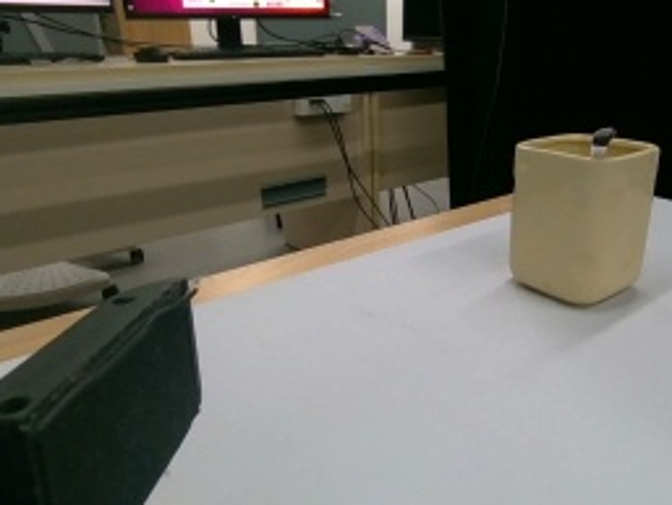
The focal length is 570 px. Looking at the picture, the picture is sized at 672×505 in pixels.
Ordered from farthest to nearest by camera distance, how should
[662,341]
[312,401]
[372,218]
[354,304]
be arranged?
[372,218] → [354,304] → [662,341] → [312,401]

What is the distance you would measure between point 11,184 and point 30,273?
0.64 metres

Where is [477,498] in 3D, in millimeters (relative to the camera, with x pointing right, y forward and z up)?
(60, 234, -105)

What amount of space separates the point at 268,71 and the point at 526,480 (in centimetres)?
125.2

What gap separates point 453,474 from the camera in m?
0.25

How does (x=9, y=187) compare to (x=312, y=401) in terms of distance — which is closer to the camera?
(x=312, y=401)

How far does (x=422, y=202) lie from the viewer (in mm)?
2043

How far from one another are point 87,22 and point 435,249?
174.3cm

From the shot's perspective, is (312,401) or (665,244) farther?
(665,244)

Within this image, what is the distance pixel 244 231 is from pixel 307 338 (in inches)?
84.30

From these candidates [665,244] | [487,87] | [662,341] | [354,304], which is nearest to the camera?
[662,341]

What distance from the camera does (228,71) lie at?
4.618ft

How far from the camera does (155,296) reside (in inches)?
3.41

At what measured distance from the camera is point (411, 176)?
184.8 cm

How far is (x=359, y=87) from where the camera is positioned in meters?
1.33

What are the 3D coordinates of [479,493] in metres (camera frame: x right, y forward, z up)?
(0.062, 0.237, -0.104)

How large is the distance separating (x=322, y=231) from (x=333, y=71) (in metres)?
0.80

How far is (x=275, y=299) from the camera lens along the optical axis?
0.44m

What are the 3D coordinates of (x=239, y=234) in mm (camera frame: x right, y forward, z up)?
(-398, 2459, 76)

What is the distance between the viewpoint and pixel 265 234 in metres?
2.44

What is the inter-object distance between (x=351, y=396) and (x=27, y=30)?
1.94 meters

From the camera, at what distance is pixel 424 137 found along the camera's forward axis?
5.980ft

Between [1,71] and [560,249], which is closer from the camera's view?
[560,249]
